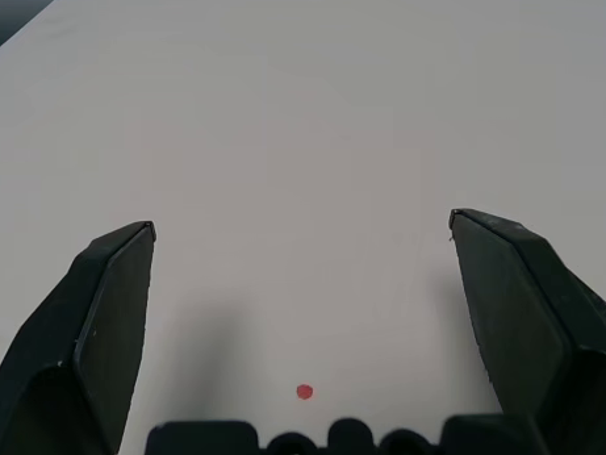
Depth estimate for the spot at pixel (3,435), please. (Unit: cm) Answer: 6.5 cm
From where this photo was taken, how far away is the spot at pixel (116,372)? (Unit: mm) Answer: 92 mm
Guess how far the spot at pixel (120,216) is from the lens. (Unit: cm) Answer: 20.0 cm
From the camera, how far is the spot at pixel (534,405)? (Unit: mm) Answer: 88 mm
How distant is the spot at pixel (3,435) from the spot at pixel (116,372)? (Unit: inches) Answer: 1.1 in
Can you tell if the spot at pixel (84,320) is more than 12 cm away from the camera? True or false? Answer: false
